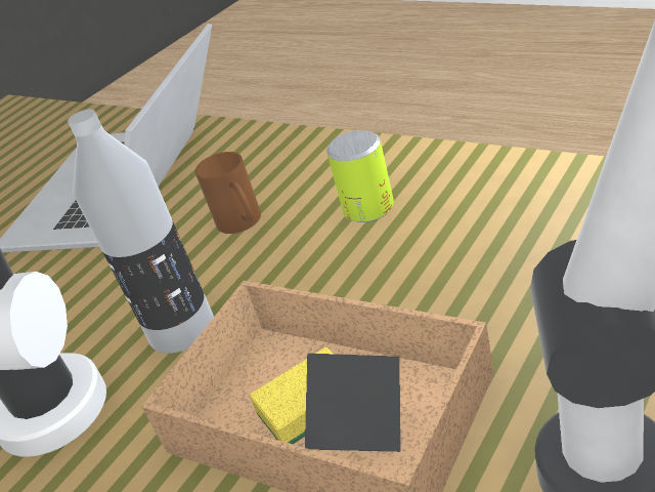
range the can @ (360, 175) to the bottle @ (137, 237) = 12.6 in
the can @ (360, 175) camera depth = 41.3 in
the bottle @ (137, 237) camera distance = 34.5 in
